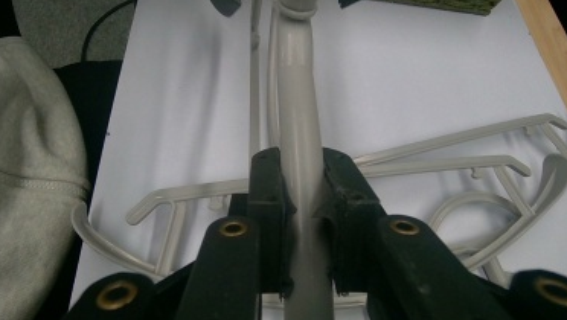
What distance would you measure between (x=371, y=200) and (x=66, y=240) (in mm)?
277

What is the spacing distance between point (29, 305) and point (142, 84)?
0.640ft

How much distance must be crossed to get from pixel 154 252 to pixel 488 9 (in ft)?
1.618

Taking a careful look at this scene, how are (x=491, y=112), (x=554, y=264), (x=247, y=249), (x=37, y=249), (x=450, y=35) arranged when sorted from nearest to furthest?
(x=247, y=249) < (x=37, y=249) < (x=554, y=264) < (x=491, y=112) < (x=450, y=35)

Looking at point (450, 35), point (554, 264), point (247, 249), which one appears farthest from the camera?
point (450, 35)

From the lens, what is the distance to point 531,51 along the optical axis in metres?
0.441

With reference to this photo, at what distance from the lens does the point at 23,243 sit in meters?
0.244

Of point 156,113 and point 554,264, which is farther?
point 554,264

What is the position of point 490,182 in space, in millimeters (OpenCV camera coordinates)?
(204, 22, 336)

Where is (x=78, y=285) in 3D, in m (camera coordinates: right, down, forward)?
(-0.138, 0.084, 0.217)

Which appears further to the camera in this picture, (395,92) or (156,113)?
(395,92)

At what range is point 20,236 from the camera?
244 millimetres

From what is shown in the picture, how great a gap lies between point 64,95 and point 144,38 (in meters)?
0.114

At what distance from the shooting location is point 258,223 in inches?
3.11

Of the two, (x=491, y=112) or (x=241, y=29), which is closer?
(x=241, y=29)

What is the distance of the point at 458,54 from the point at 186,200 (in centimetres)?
36.4

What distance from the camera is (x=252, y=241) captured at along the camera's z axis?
6.9 centimetres

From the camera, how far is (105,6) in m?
1.121

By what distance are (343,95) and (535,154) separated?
220 mm

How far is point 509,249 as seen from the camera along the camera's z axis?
0.308m

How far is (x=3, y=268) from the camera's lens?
232 millimetres

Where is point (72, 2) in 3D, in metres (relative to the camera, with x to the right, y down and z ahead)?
(-0.728, -0.545, 1.094)

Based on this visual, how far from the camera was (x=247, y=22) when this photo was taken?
0.350 metres
